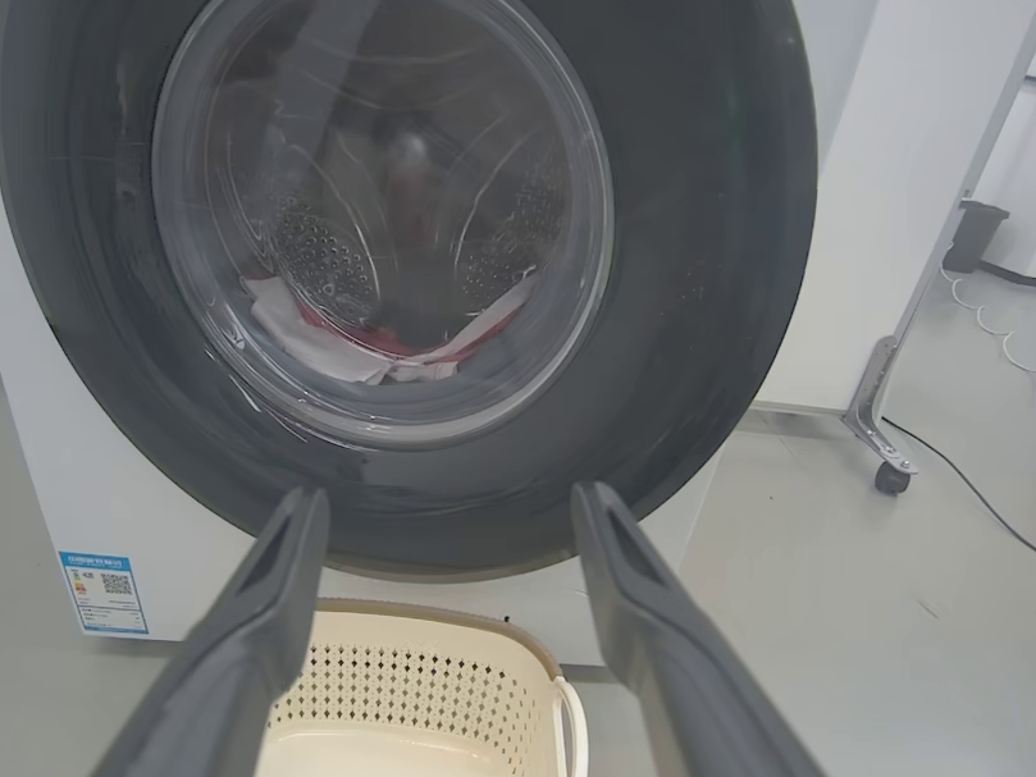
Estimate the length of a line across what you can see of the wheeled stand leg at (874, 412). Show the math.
Real span ~ 21.7 cm
Opposite edges: (868, 363), (886, 493)
Apparent span = sqrt((886 - 868)**2 + (493 - 363)**2) = 131 px
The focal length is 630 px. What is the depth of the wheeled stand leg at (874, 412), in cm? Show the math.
Depth = focal length * real span / apparent span = 630 * 21.7 / 131 = 104.4 cm
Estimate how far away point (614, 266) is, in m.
0.389
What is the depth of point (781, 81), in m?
0.270
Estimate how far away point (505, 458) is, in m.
0.411
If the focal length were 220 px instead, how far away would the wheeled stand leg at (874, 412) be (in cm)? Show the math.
Depth = focal length * real span / apparent span = 220 * 21.7 / 131 = 36.4 cm
